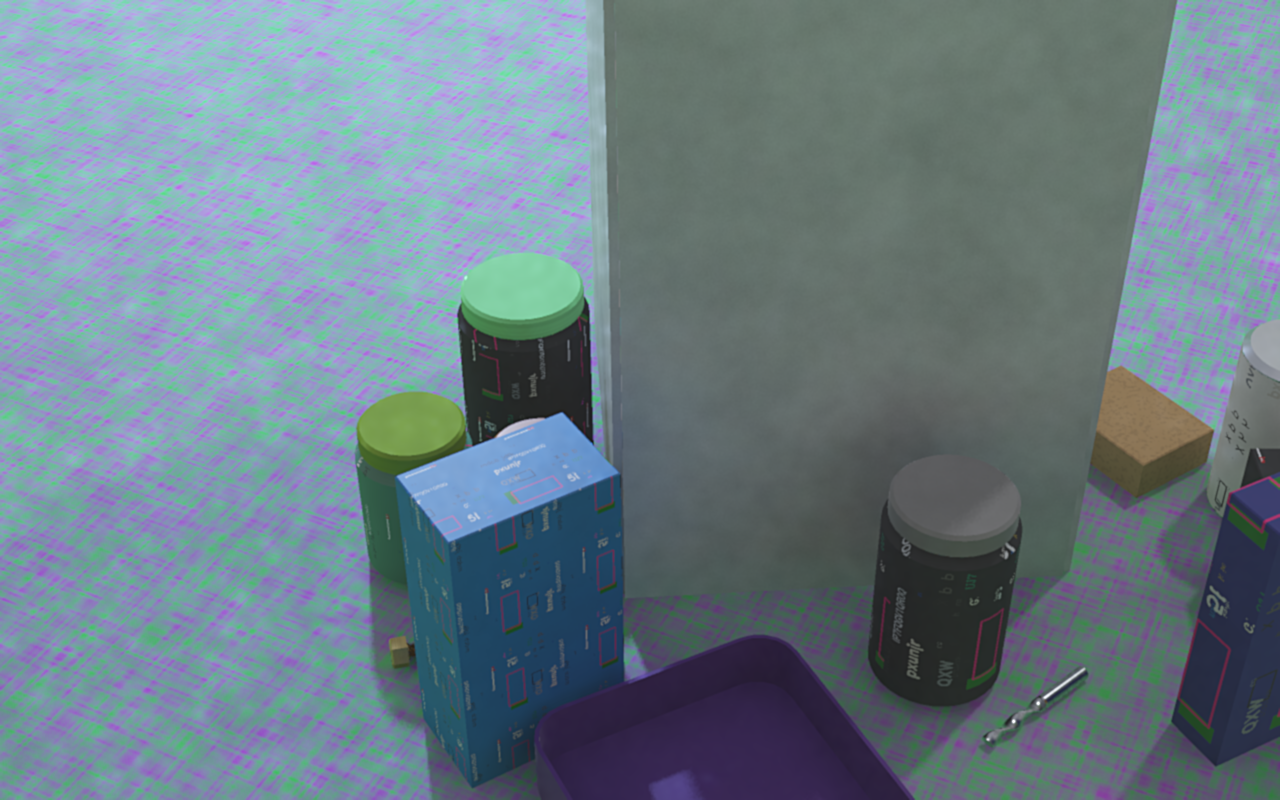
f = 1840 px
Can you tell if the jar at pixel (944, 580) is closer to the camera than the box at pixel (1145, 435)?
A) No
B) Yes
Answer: B
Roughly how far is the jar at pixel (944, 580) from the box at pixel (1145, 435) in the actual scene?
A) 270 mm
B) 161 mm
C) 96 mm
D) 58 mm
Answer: A
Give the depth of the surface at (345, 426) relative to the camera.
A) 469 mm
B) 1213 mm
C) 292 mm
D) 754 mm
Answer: B
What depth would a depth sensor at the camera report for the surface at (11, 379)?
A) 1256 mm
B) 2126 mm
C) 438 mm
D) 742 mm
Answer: A
